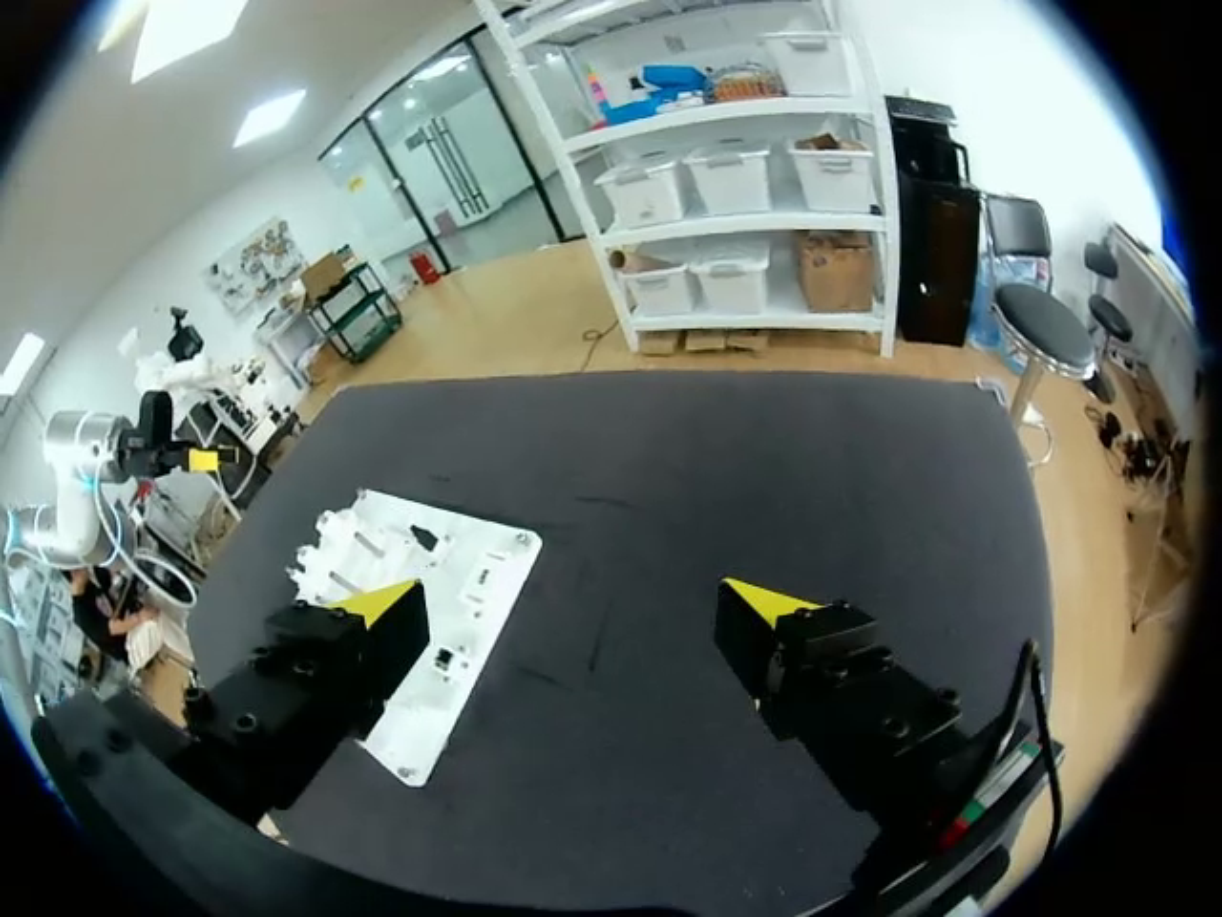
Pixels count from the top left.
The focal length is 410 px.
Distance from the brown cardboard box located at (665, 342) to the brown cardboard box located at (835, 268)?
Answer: 30.0 in.
